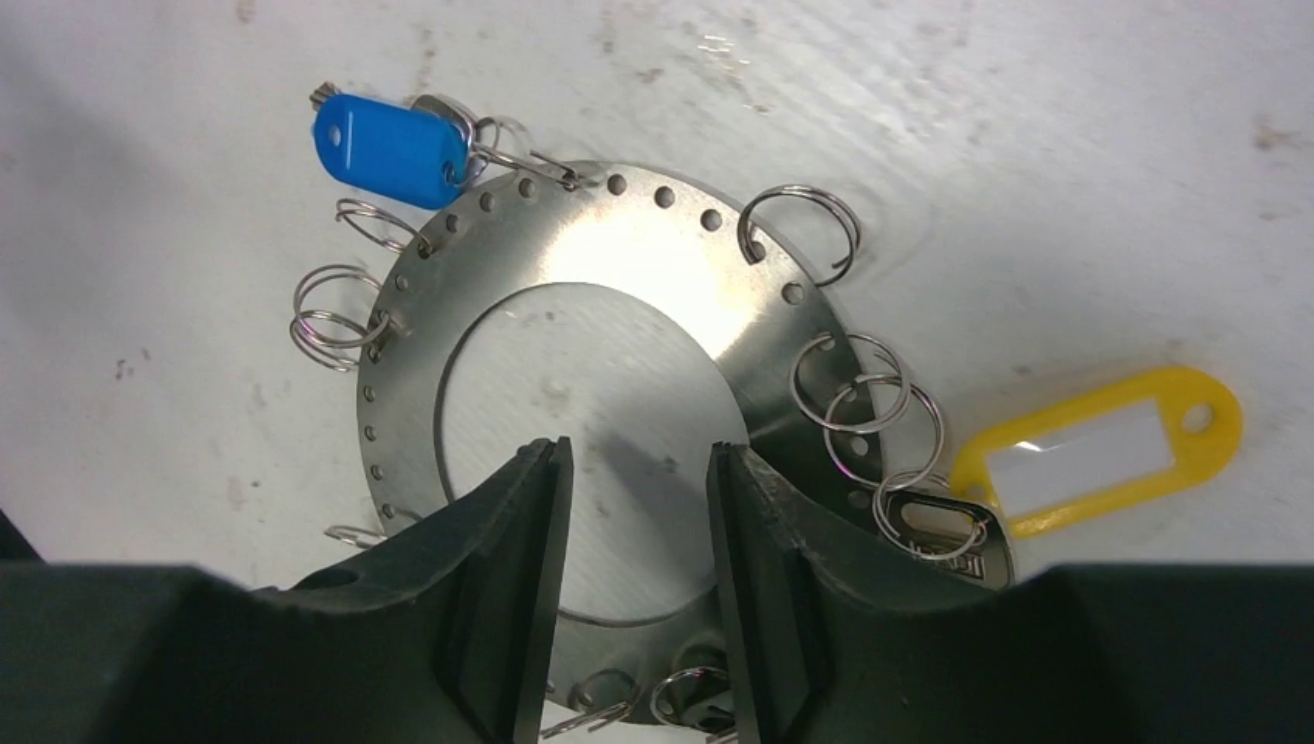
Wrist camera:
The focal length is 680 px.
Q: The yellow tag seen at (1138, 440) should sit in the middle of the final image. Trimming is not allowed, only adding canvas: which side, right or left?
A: right
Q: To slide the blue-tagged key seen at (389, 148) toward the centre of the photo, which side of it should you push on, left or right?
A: left
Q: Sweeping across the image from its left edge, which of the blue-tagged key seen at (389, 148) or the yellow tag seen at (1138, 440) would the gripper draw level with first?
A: the blue-tagged key
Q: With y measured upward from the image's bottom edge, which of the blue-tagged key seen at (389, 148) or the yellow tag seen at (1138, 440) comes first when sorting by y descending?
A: the blue-tagged key
